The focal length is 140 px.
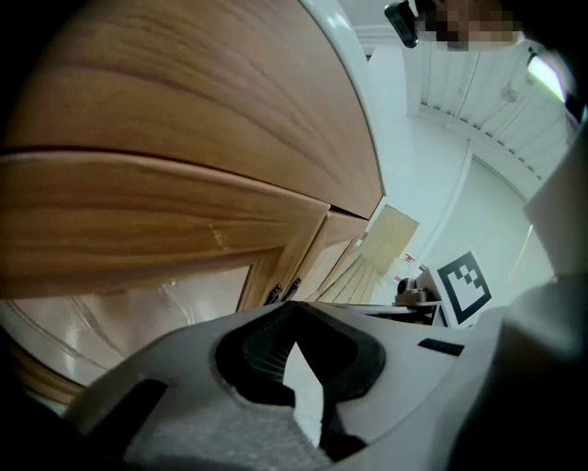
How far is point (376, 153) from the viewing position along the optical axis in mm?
141

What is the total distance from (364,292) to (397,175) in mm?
1892

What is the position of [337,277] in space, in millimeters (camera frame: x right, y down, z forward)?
(326, 327, 994)

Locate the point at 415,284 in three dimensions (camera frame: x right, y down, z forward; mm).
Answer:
(143, 60, 128)

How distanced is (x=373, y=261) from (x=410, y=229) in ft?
2.499

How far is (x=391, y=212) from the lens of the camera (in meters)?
1.907

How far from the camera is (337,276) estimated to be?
0.998 m

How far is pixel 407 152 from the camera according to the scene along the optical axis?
1.677 meters

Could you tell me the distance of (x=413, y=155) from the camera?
1.627 meters

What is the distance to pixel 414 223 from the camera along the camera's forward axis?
170.9 centimetres

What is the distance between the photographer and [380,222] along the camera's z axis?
2009mm

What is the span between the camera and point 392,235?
1.904 m

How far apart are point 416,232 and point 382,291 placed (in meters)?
1.093

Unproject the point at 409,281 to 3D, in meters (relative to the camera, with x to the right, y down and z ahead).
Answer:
(0.139, 0.057, 0.135)

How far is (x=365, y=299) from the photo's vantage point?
1.062m
